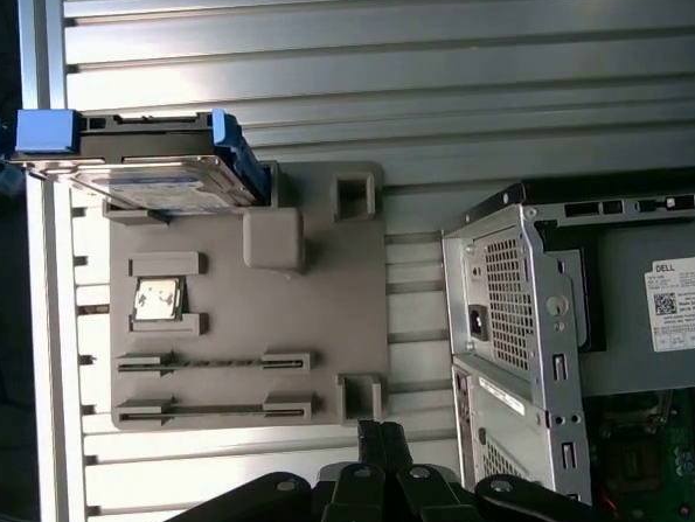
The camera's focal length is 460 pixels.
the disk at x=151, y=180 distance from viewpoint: 253mm.
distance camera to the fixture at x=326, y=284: 367mm.
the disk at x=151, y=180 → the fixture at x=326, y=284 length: 159mm.
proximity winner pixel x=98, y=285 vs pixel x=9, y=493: Pixel x=98, y=285.
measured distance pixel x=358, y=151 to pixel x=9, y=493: 1352mm.
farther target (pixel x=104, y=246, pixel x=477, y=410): Pixel x=104, y=246.
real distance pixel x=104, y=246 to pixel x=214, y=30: 200mm.
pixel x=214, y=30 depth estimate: 382mm.
